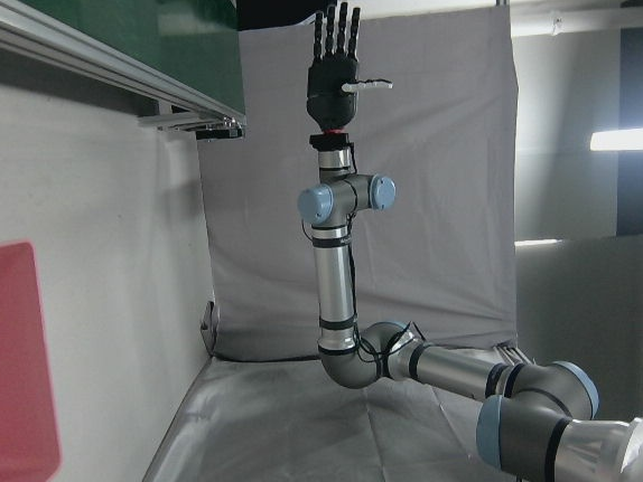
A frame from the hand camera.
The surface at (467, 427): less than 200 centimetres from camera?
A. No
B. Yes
B
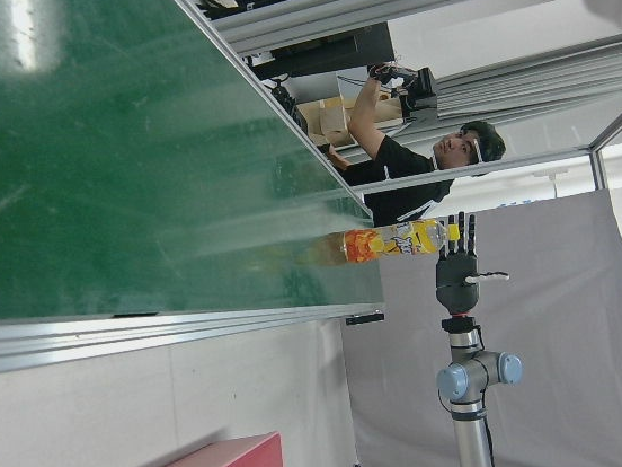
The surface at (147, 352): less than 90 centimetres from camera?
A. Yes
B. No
A
